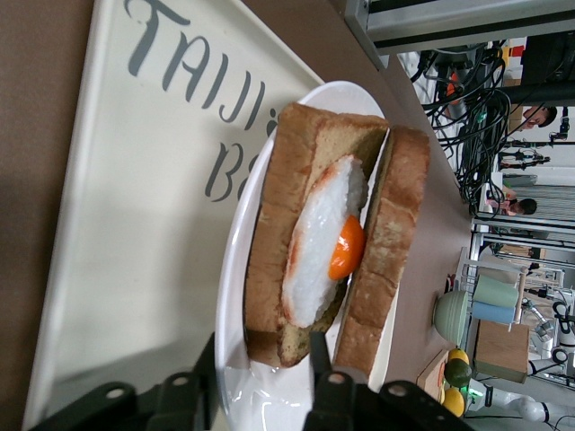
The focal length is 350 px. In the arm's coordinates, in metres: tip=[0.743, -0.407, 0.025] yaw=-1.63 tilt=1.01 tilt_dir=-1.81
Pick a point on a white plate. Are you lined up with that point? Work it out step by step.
White plate: at (264, 397)
Spot straight below the gripper: (268, 350)
Offset right in the image ≈ 0.007 m
Offset up in the image ≈ -0.037 m
Image right, in the arm's axes = (cos(yaw), sin(yaw)) = (cos(-1.63), sin(-1.63)) = (-0.059, -0.998)
Image up, in the arm's axes = (-sin(yaw), cos(yaw)) = (0.998, -0.059)
Move = offset right × image right + offset up × image up = 0.007 × (-0.059, -0.998) + (-0.037) × (0.998, -0.059) = (-0.037, -0.005) m
Goal = tip + move = (0.743, -0.407) + (-0.037, -0.005) = (0.706, -0.412) m
Length of the move = √((-0.037)² + (-0.005)²) = 0.037 m
Lined up (within 0.02 m)? 0.037 ≥ 0.02, so no
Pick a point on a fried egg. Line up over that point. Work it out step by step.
Fried egg: at (328, 238)
Spot straight below the gripper: (268, 350)
Offset right in the image ≈ 0.022 m
Offset up in the image ≈ 0.052 m
Image right, in the arm's axes = (cos(yaw), sin(yaw)) = (cos(-1.63), sin(-1.63)) = (-0.059, -0.998)
Image up, in the arm's axes = (-sin(yaw), cos(yaw)) = (0.998, -0.059)
Move = offset right × image right + offset up × image up = 0.022 × (-0.059, -0.998) + 0.052 × (0.998, -0.059) = (0.051, -0.025) m
Goal = tip + move = (0.743, -0.407) + (0.051, -0.025) = (0.794, -0.432) m
Length of the move = √(0.051² + (-0.025)²) = 0.057 m
Lined up before moving (within 0.02 m)? 0.057 ≥ 0.02, so no
